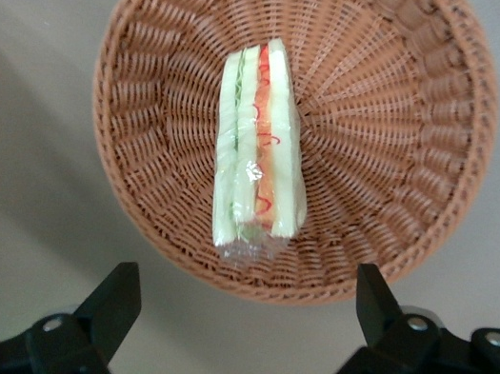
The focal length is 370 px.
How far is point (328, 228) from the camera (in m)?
0.327
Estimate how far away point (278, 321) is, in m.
0.373
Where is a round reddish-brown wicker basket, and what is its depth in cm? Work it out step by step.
Pixel: (420, 98)
Edges: (93, 110), (496, 110)
Size in pixels = 496 - 93 = 403 px
True size ≈ 29.1 cm
Depth = focal length × true size / size in pixels = 370 × 29.1 / 403 = 26.7 cm
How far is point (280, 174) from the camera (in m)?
0.223
